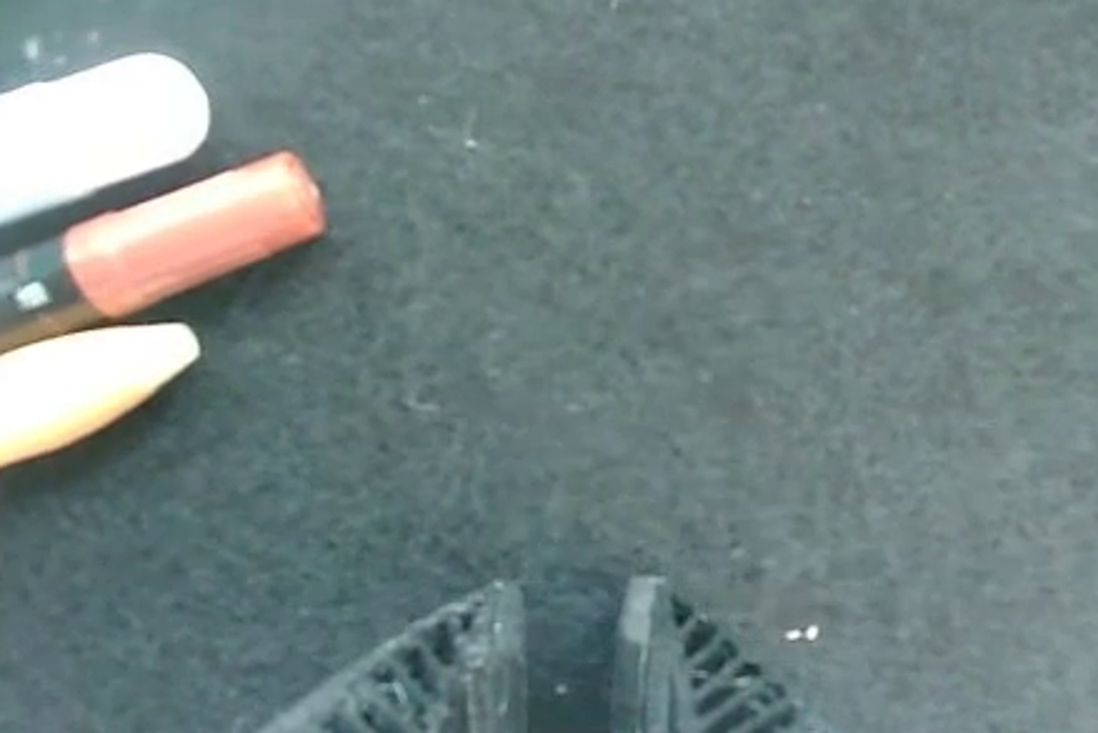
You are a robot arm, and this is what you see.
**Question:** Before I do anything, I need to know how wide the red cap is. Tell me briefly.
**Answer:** The true width of the red cap is 1.1 cm.

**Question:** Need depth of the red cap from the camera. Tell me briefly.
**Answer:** Along the camera's viewing axis, the red cap is 13.1 cm out.

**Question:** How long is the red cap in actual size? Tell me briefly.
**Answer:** The real-world length of the red cap comes to approximately 3.0 cm.

